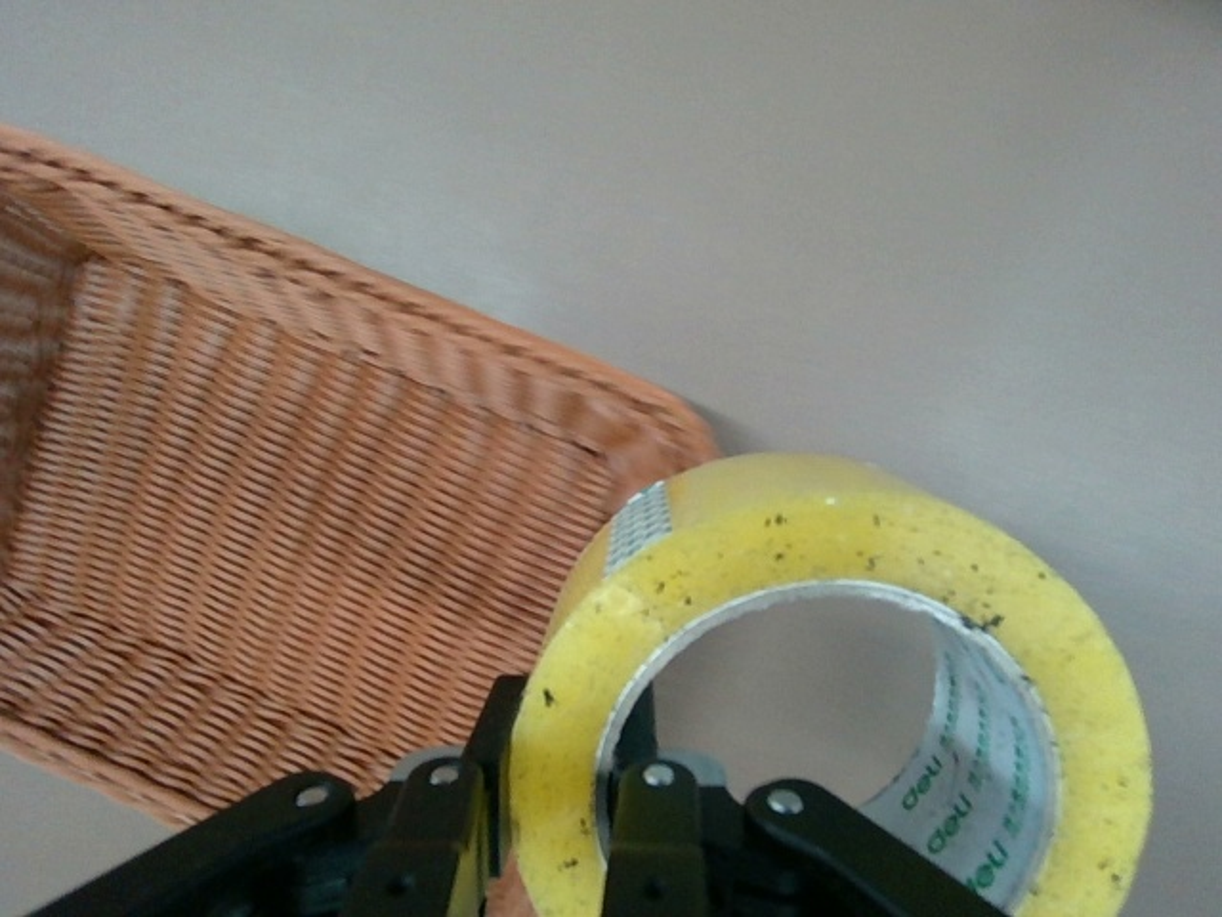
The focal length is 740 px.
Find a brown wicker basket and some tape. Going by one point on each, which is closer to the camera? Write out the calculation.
Brown wicker basket: pixel (302, 491), depth ≈ 34.7 cm
Tape: pixel (1020, 791), depth ≈ 13.4 cm
Comparison: 13.4 < 34.7
Closer: tape
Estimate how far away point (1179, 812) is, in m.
0.331
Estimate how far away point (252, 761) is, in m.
0.332
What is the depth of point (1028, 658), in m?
0.121
